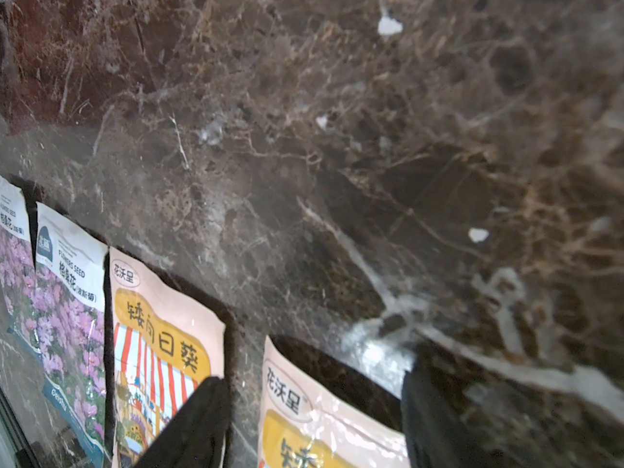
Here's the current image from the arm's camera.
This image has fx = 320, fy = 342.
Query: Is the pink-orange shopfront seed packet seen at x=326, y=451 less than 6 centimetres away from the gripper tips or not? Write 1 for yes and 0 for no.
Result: 1
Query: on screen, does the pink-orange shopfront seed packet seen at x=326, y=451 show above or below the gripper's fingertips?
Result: below
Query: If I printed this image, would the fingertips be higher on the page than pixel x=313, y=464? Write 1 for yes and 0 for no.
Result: 1
